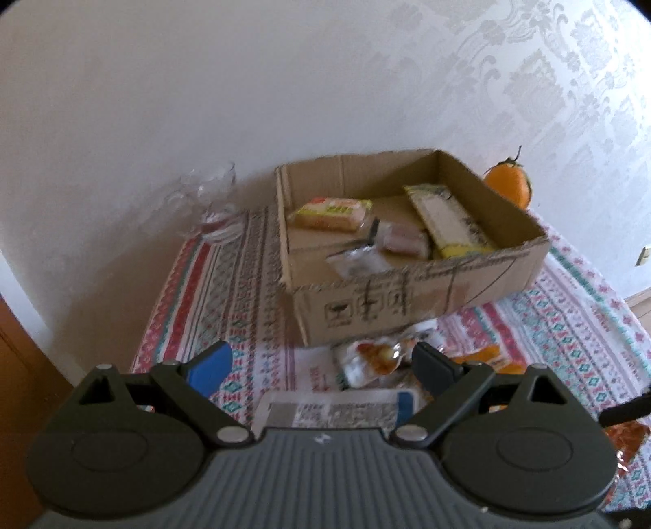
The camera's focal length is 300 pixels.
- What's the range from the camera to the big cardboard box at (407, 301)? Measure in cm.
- Approximately 23cm.
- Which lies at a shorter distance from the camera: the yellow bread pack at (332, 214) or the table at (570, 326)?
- The table.
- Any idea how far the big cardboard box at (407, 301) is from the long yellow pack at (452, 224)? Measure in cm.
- Approximately 15cm.
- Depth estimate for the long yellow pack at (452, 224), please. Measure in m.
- Approximately 0.33m.
